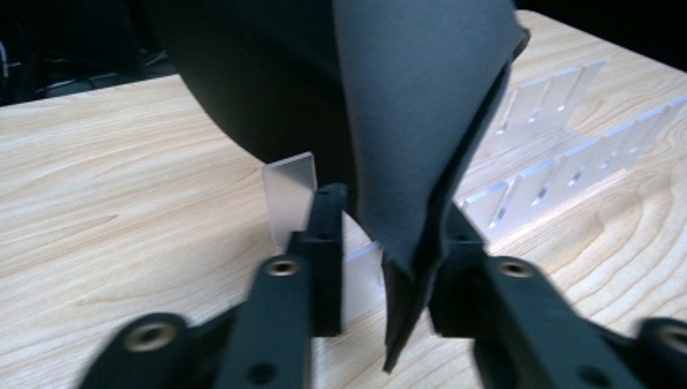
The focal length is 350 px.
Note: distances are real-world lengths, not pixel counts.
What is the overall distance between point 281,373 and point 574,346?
4.6 cm

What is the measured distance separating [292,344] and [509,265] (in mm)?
49

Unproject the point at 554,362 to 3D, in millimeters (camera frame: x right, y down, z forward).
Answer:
(32, 25, 52)

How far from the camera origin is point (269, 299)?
2.59 inches

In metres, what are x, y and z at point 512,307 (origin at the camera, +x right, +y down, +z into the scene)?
(0.030, 0.020, 0.063)

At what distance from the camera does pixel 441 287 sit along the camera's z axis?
0.271ft

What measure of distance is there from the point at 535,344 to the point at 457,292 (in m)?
0.03

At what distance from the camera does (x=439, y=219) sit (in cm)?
7.9

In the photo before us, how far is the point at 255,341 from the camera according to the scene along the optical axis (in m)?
0.06

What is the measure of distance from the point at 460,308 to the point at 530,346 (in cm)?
2.9

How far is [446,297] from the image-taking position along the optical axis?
0.08m

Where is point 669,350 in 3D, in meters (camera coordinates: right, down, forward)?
(0.054, 0.026, 0.058)

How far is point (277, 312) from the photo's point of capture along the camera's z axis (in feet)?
0.20

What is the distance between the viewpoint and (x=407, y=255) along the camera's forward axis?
85 mm

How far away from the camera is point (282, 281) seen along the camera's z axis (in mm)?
71

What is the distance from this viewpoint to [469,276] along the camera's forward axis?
3.18 inches
